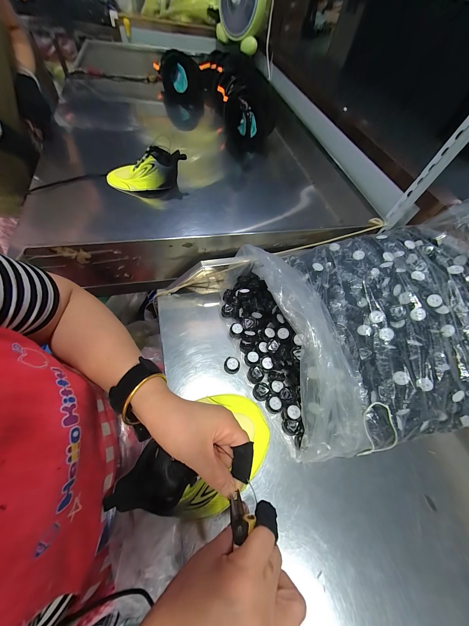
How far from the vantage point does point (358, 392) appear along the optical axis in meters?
0.320

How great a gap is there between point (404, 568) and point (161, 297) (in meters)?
0.550

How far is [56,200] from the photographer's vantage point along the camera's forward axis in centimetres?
74.9

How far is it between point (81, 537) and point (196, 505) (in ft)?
0.380

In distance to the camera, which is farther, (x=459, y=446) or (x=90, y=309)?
(x=459, y=446)

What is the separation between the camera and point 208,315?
0.465 metres

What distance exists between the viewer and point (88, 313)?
0.951 feet

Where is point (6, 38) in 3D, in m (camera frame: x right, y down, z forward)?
(-0.580, -0.700, 0.567)

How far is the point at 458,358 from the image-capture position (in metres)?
0.339

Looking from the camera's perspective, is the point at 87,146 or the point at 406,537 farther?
the point at 87,146

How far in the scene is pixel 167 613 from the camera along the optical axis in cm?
16.5

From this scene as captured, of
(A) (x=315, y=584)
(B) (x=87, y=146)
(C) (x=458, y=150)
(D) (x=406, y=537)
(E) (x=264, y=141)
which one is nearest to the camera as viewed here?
(A) (x=315, y=584)

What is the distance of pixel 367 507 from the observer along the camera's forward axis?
320 mm

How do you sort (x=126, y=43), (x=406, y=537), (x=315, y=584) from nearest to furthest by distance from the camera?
1. (x=315, y=584)
2. (x=406, y=537)
3. (x=126, y=43)

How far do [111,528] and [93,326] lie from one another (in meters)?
0.254

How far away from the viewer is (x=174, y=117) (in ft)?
3.355

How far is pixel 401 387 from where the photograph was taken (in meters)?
0.332

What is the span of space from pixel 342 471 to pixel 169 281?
45.4 centimetres

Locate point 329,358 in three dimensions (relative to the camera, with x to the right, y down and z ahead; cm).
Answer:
(14.6, 7.1, 34.3)

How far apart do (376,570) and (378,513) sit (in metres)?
0.059

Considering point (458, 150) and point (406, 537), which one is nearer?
point (406, 537)

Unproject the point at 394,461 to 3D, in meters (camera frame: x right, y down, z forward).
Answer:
(0.252, 0.233, 0.350)

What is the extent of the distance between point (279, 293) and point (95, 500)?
1.092 ft
